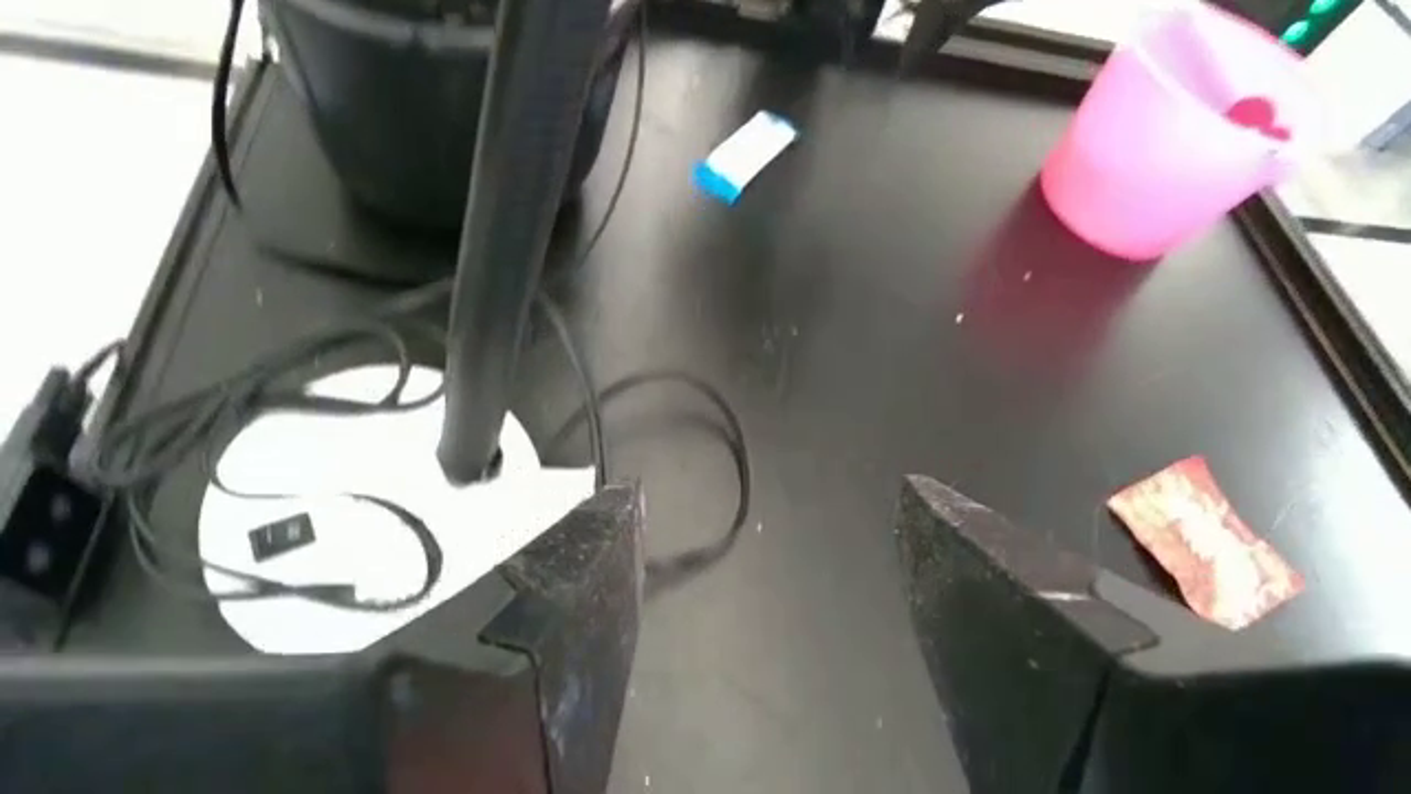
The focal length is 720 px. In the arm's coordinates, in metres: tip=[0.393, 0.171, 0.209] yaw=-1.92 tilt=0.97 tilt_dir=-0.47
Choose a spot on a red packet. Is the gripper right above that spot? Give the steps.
Red packet: pixel (1237, 581)
Spot straight below the gripper: (641, 733)
Gap right in the image ≈ 0.318 m
Gap up in the image ≈ 0.084 m
Image right, in the arm's axes = (cos(yaw), sin(yaw)) = (cos(-1.92), sin(-1.92)) = (-0.342, -0.940)
Image up, in the arm's axes = (-sin(yaw), cos(yaw)) = (0.940, -0.342)
Move = gap right · image right + gap up · image up = 0.318 · (-0.342, -0.940) + 0.084 · (0.940, -0.342) = (-0.030, -0.328) m
Goal = tip + move = (0.393, 0.171) + (-0.030, -0.328) = (0.363, -0.157) m
Distance to move = √((-0.030)² + (-0.328)²) = 0.329 m
Lined up (within 0.02 m)? 0.329 ≥ 0.02, so no
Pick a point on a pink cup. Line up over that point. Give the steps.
Pink cup: pixel (1198, 111)
Spot straight below the gripper: (641, 733)
Gap right in the image ≈ 0.298 m
Gap up in the image ≈ 0.321 m
Image right, in the arm's axes = (cos(yaw), sin(yaw)) = (cos(-1.92), sin(-1.92)) = (-0.342, -0.940)
Image up, in the arm's axes = (-sin(yaw), cos(yaw)) = (0.940, -0.342)
Move = gap right · image right + gap up · image up = 0.298 · (-0.342, -0.940) + 0.321 · (0.940, -0.342) = (0.200, -0.390) m
Goal = tip + move = (0.393, 0.171) + (0.200, -0.390) = (0.593, -0.219) m
Distance to move = √(0.200² + (-0.390)²) = 0.438 m
Lined up before moving (within 0.02 m)? 0.438 ≥ 0.02, so no
